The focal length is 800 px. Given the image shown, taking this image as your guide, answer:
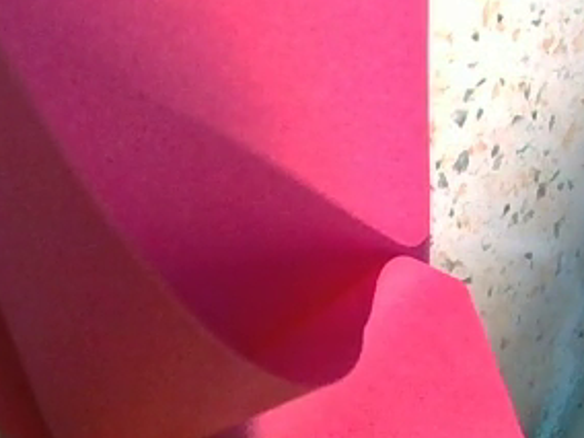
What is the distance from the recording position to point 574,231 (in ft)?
0.512

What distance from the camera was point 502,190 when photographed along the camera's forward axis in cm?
12.9

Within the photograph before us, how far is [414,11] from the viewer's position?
0.094 m

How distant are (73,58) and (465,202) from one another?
7.3 cm

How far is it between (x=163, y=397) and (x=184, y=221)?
0.018 meters

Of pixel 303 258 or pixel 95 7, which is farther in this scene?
pixel 303 258

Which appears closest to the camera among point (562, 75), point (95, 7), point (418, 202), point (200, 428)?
point (95, 7)

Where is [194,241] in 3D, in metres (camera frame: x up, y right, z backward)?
(-0.002, -0.010, -0.079)

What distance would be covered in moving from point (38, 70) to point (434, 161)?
2.53 inches

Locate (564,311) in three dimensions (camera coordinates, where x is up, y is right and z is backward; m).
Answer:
(-0.018, 0.054, -0.164)

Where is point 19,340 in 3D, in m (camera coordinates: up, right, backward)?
(-0.011, -0.024, -0.069)

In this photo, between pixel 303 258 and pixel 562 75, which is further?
pixel 562 75

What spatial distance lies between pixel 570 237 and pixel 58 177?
0.377 ft

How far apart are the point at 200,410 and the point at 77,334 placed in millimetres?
18

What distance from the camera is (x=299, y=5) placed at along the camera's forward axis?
3.14 inches

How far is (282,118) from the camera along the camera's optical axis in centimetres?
8.3

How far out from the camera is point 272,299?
89 mm

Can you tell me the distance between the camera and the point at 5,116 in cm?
6.1

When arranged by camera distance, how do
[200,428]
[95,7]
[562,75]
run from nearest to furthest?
[95,7]
[200,428]
[562,75]

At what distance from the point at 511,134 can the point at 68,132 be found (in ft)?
0.264

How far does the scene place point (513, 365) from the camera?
152 mm

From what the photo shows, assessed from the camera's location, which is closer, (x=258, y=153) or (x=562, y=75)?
(x=258, y=153)

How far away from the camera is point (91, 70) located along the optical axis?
6.5 centimetres
